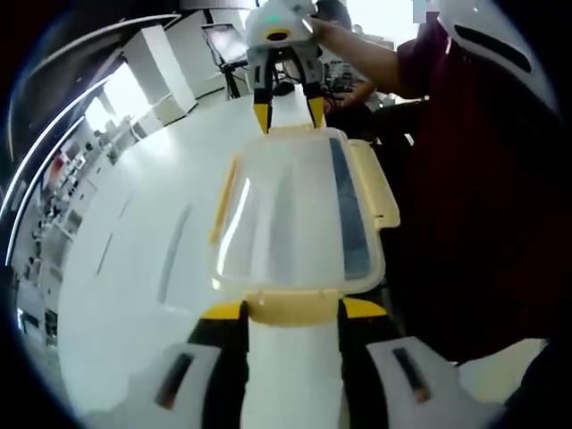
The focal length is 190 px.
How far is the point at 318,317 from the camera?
0.107 m

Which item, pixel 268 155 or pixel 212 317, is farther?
pixel 268 155

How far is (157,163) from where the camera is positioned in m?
0.486

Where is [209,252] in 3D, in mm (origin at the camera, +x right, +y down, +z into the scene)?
(-115, 56, 250)

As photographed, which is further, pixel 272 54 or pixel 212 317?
pixel 272 54

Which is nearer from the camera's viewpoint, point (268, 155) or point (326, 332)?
point (326, 332)

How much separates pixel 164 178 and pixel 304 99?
45.4cm

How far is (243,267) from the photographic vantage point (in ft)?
0.497

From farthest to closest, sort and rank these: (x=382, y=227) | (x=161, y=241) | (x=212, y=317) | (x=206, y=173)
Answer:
(x=206, y=173) > (x=161, y=241) > (x=382, y=227) > (x=212, y=317)

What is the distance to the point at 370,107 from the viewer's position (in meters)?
0.851

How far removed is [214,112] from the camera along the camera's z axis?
61.1 centimetres

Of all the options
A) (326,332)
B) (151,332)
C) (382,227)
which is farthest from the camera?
(151,332)

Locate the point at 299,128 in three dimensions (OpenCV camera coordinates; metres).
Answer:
(0.014, -0.116, 0.237)

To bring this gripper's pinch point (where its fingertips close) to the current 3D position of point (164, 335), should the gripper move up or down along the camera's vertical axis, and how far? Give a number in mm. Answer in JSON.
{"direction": "down", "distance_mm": 126}

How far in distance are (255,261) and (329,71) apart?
105.3 centimetres

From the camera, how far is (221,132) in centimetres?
46.8

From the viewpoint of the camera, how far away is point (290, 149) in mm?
237

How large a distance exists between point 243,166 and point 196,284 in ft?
0.565

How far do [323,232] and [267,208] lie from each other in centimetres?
6.3

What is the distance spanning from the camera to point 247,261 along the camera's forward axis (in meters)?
0.156

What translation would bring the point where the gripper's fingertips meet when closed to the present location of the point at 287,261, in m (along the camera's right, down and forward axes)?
(0.001, -0.011, 0.029)

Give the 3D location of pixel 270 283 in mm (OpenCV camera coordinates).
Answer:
(-15, 56, 142)

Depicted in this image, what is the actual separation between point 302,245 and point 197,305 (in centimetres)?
17.0

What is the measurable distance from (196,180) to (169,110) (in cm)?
404.2

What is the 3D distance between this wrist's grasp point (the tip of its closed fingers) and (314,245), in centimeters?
4.7

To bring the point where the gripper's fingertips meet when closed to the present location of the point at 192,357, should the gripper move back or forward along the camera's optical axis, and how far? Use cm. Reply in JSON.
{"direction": "back", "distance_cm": 7.6}

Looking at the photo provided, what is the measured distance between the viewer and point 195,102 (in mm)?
3587
